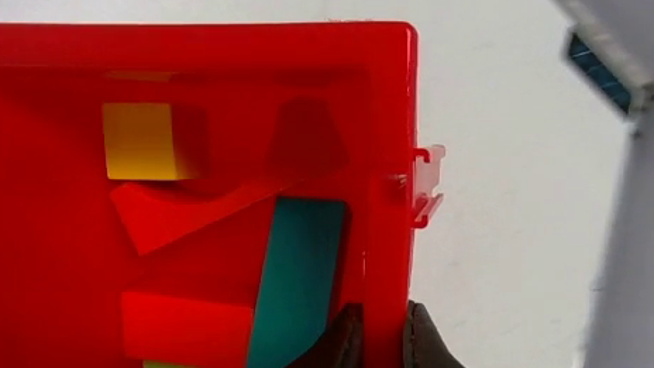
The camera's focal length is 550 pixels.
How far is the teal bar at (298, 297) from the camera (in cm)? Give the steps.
Actual size ~ 2.2 cm
Endpoints: (260, 291), (328, 303)
Size in the image = sqrt((328 - 260)**2 + (303 - 291)**2) = 69 px
Distance from the camera = focal length * actual size / size in the image = 550 * 2.2 / 69 = 17.5 cm
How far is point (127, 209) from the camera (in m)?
0.179
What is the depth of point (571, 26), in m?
0.462
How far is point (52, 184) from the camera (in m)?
0.161
